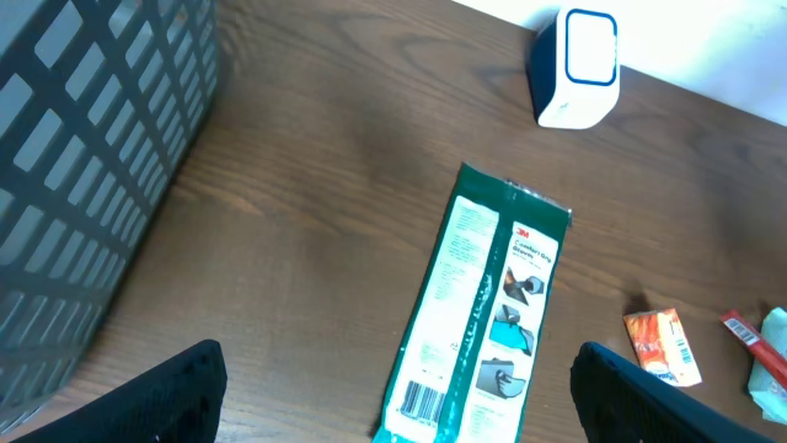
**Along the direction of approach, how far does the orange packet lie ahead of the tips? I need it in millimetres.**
Approximately 254 millimeters

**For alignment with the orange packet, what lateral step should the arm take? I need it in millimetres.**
Right by 271 millimeters

